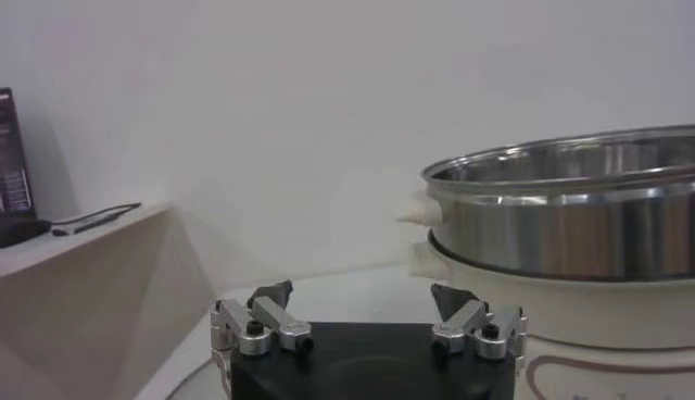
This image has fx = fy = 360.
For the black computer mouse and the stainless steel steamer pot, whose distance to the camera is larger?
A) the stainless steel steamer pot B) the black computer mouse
B) the black computer mouse
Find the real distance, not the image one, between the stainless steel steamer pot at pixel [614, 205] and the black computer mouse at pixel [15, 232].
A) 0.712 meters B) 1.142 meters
A) 0.712 meters
